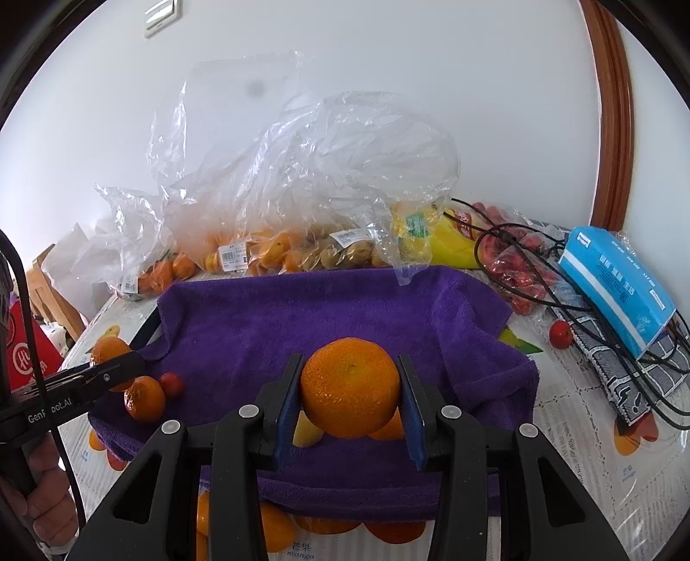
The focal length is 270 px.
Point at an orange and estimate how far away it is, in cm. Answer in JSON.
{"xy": [348, 380], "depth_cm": 9.3}
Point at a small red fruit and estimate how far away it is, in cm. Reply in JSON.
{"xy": [559, 334], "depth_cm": 19.1}
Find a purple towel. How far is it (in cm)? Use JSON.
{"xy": [231, 338], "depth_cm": 25.1}
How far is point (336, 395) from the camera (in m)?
0.090
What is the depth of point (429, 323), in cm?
23.6
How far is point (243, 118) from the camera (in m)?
0.255
